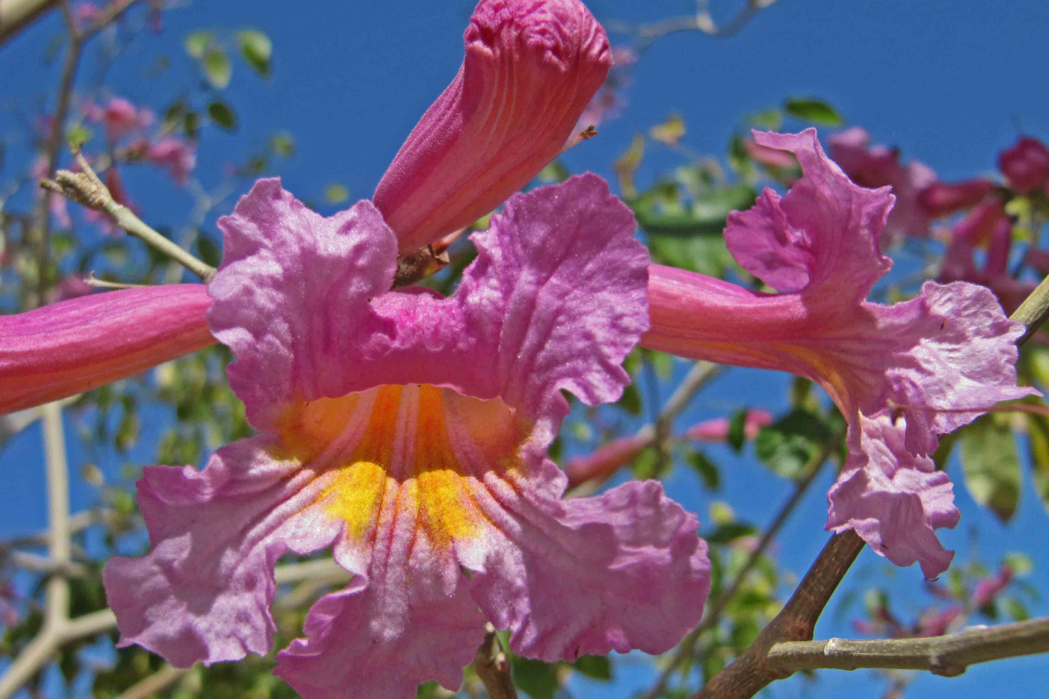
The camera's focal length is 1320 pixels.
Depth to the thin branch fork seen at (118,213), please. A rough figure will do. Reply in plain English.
Somewhere near 16 cm.
